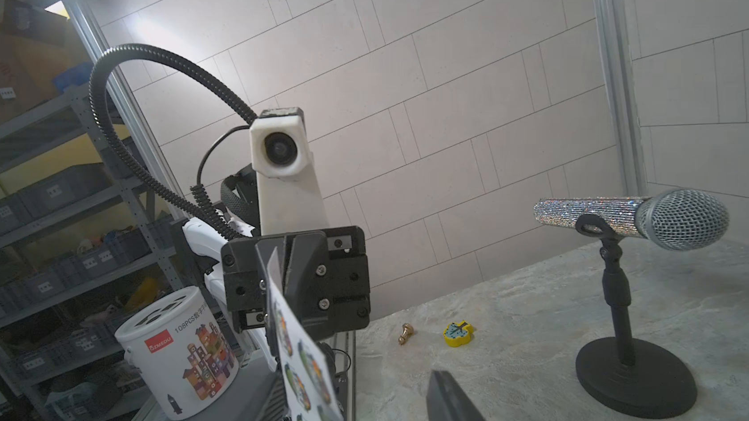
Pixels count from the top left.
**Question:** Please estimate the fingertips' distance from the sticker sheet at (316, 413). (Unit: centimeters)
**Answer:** 1.4 cm

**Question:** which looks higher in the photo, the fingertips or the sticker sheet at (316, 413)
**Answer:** the fingertips

